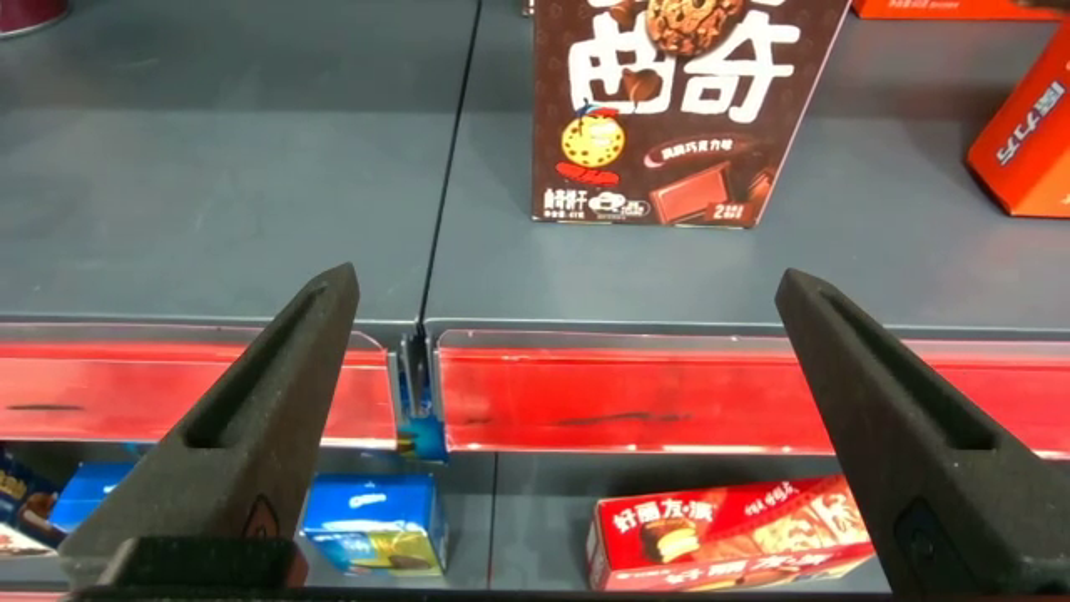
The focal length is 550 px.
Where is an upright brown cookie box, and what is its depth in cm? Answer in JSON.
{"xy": [669, 109], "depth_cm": 21.2}
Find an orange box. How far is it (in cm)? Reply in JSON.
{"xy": [1029, 134], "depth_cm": 24.3}
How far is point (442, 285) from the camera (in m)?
0.225
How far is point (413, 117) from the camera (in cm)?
29.1
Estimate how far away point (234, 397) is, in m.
0.081
